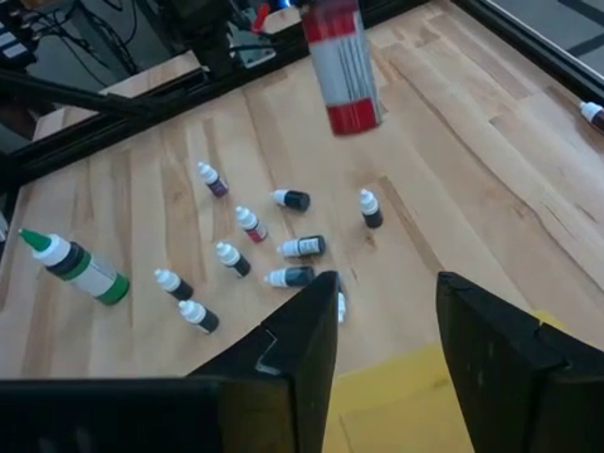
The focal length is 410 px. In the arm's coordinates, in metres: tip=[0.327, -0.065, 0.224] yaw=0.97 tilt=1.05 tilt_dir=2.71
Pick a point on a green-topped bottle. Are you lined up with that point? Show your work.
Green-topped bottle: pixel (69, 262)
Where the gripper would land if lowered vertically: (468, 447)
Gap right in the image ≈ -0.338 m
Gap up in the image ≈ 0.157 m
Image right, in the arm's axes = (cos(yaw), sin(yaw)) = (cos(0.97), sin(0.97)) = (0.565, 0.825)
Image up, in the arm's axes = (-sin(yaw), cos(yaw)) = (-0.825, 0.565)
Move = gap right * image right + gap up * image up = -0.338 * (0.565, 0.825) + 0.157 * (-0.825, 0.565) = (-0.320, -0.190) m
Goal = tip + move = (0.327, -0.065) + (-0.320, -0.190) = (0.007, -0.255) m
Distance to move = sqrt((-0.320)^2 + (-0.190)^2) = 0.372 m
Lined up (within 0.02 m)? 0.372 >= 0.02, so no
